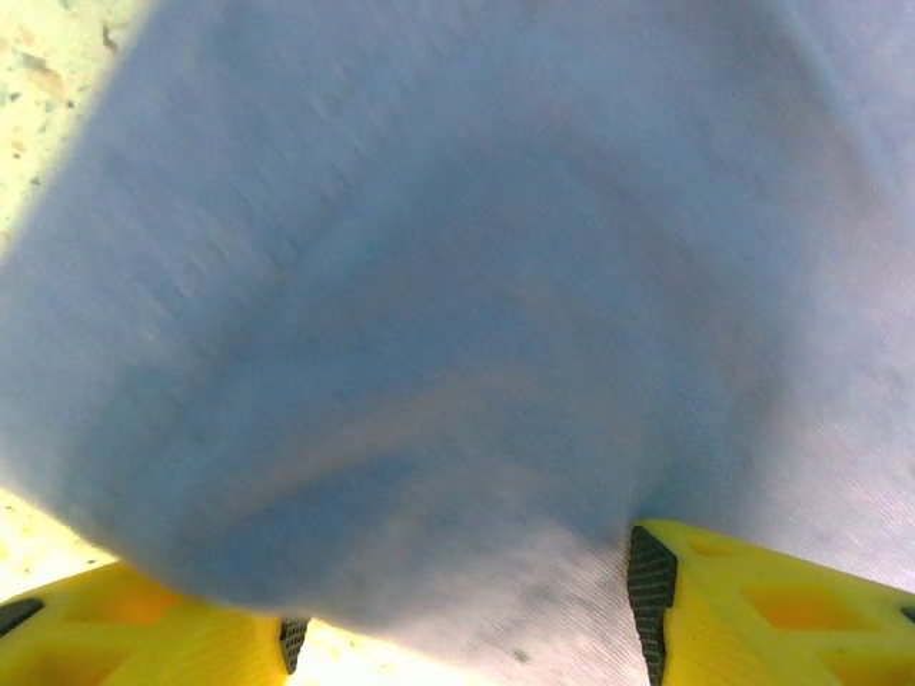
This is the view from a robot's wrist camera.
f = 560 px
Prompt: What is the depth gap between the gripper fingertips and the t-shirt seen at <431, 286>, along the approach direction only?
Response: 7 millimeters forward.

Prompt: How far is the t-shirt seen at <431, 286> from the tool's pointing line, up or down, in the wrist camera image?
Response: You need 44 millimeters up.

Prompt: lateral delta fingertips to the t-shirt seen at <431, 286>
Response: That's 5 millimeters left.

